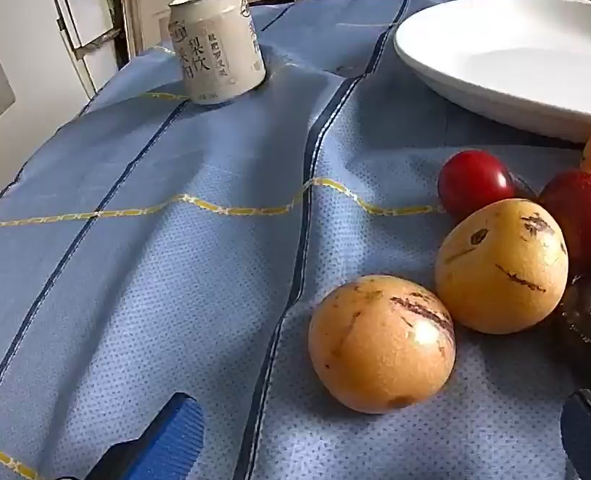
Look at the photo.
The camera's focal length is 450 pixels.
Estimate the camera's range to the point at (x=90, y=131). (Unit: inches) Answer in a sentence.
Measured from the camera, the point at (x=90, y=131) is 15.2 inches away.

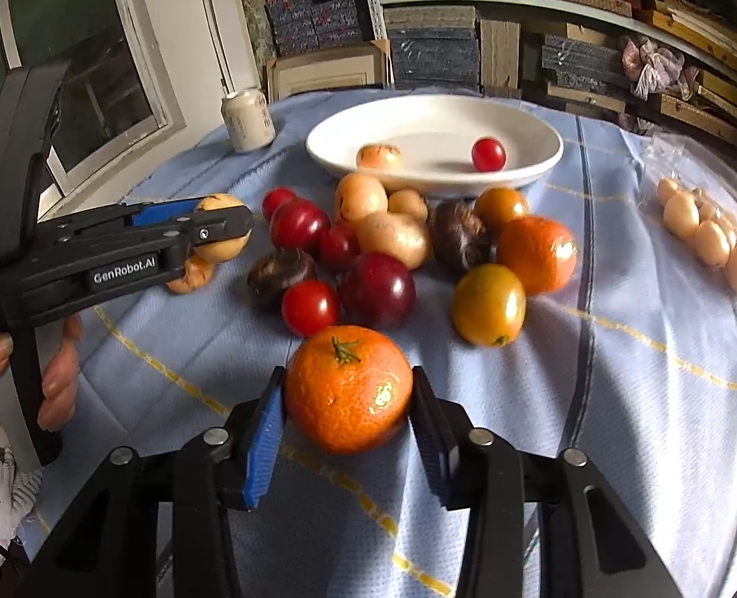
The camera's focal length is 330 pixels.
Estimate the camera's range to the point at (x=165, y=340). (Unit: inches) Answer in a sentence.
Measured from the camera, the point at (x=165, y=340) is 7.4 inches away.

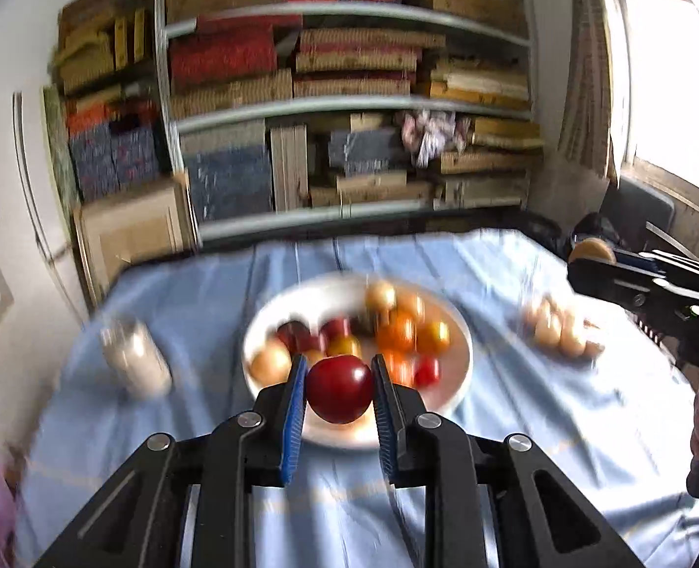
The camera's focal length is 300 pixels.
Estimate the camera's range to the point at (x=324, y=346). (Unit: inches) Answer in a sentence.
Measured from the camera, the point at (x=324, y=346) is 12.7 inches away.

